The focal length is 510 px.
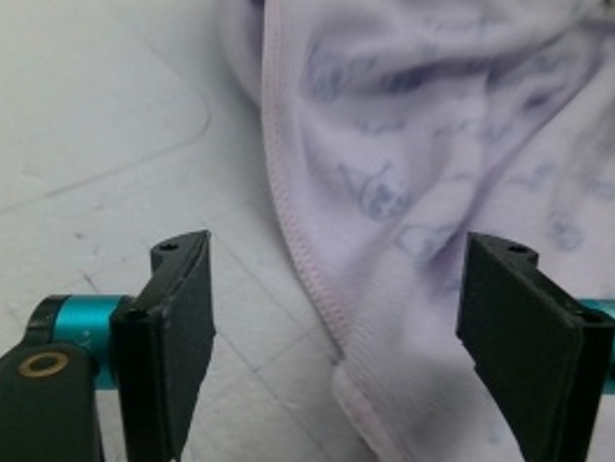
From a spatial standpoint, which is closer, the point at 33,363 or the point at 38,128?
the point at 33,363

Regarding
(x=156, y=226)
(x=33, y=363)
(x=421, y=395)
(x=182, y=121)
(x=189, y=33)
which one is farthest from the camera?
(x=189, y=33)

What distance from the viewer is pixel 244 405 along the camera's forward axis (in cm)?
12.2

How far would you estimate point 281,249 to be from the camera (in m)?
0.160

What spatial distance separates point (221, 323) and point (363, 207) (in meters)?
0.065

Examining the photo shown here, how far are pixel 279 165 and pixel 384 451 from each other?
0.305 feet

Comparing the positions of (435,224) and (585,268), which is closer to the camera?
(435,224)

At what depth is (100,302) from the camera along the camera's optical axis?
0.254ft

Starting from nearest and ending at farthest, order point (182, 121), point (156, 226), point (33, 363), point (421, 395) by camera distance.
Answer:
point (33, 363)
point (421, 395)
point (156, 226)
point (182, 121)

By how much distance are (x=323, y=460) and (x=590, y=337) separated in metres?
0.073

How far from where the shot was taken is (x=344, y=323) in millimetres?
137

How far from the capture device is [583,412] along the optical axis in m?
0.070

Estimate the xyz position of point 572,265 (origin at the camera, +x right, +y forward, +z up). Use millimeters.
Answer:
(98, 190, -13)

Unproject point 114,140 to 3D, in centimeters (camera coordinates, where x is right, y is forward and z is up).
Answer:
(-6.6, 17.2, 3.1)

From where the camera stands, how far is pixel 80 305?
77mm

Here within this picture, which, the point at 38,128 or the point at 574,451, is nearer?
the point at 574,451

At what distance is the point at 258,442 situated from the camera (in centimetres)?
11.6

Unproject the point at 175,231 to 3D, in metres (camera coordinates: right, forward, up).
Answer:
(-0.040, 0.152, 0.000)

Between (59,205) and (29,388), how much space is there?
0.322 feet

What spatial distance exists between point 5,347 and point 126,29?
0.160 metres

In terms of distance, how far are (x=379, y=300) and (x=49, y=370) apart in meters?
0.089

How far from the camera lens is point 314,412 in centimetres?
12.6

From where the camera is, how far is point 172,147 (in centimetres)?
17.7
